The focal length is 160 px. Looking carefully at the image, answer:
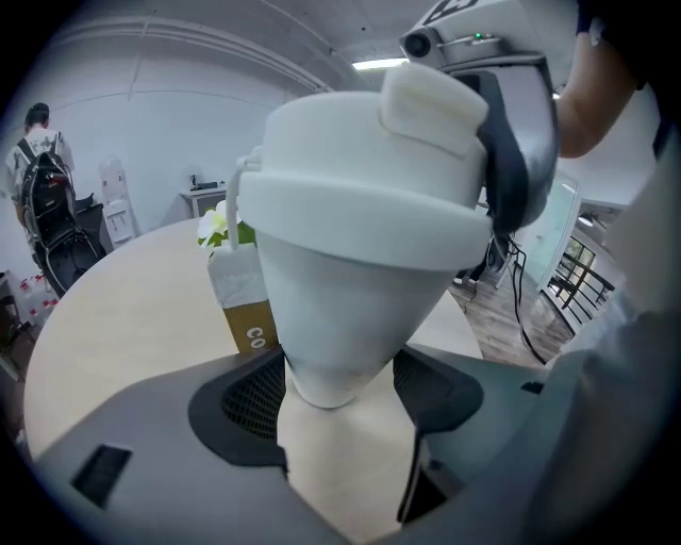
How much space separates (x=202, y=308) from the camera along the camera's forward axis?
0.647 feet

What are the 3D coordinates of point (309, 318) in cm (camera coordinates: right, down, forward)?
(-1.1, 1.7, 5.3)

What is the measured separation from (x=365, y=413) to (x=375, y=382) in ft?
0.12

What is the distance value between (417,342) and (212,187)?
269.6cm

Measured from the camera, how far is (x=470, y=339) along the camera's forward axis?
0.685 ft

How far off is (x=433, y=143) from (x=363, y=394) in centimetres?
19.6

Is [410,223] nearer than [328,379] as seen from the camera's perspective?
Yes

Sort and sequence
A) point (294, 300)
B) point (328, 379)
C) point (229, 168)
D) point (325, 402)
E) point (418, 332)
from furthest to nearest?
point (229, 168) > point (418, 332) > point (325, 402) > point (328, 379) > point (294, 300)

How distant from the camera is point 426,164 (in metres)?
0.03

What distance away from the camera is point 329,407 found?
0.12 m

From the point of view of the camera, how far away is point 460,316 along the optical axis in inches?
9.92

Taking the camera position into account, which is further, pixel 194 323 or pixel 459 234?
pixel 194 323

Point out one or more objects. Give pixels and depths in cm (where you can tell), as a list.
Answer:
- bottle (341, 309): 4.7 cm
- lid (368, 186)

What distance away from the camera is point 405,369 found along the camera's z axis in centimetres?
7.3

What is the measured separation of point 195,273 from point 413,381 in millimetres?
384

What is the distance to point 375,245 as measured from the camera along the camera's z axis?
0.03 m

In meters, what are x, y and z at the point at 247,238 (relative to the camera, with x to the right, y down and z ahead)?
(-0.092, -0.031, 0.144)

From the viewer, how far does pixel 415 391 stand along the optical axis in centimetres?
6.4
